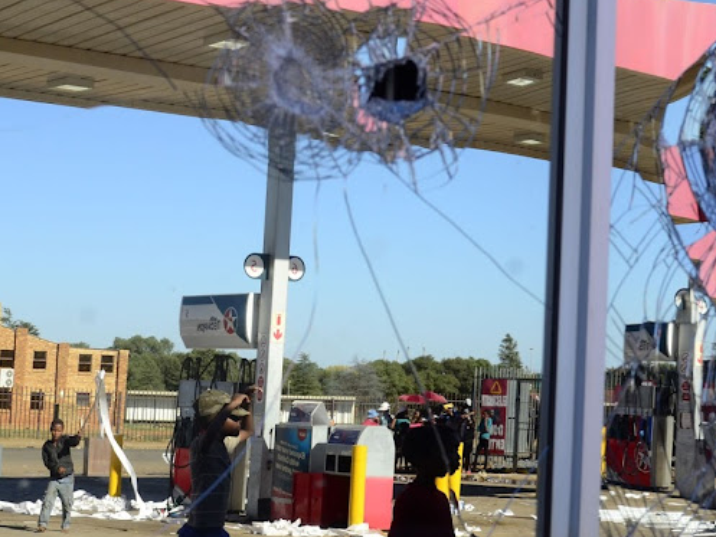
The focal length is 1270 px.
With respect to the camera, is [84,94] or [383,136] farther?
[84,94]

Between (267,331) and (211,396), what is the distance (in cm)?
674

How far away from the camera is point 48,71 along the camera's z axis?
7277 millimetres

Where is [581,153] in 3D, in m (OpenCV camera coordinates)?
(0.40, -0.21, 2.28)

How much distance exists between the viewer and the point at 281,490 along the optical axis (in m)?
11.9

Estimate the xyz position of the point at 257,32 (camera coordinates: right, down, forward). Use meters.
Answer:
(-0.21, -0.49, 2.62)

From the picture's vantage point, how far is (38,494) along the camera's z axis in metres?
15.3

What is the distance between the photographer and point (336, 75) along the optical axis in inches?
104

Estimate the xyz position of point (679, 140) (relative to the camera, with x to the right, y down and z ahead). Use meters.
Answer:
(0.80, -0.32, 3.14)

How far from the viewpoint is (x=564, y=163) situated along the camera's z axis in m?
2.27

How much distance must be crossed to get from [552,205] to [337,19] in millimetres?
696

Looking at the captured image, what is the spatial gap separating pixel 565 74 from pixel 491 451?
14460mm

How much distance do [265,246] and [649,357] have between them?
980cm

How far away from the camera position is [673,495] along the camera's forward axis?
2.96 metres

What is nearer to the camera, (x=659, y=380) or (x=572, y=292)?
(x=572, y=292)

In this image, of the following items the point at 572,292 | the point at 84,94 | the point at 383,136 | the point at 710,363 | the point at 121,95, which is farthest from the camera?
the point at 84,94

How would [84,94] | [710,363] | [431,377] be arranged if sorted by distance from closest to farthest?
1. [710,363]
2. [431,377]
3. [84,94]

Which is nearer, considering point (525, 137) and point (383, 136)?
point (383, 136)

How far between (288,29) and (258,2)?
8cm

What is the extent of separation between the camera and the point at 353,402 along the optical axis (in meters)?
16.2

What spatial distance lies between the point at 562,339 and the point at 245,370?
37.4ft

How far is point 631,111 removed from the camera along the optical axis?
2964mm

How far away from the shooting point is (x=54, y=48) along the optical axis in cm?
650
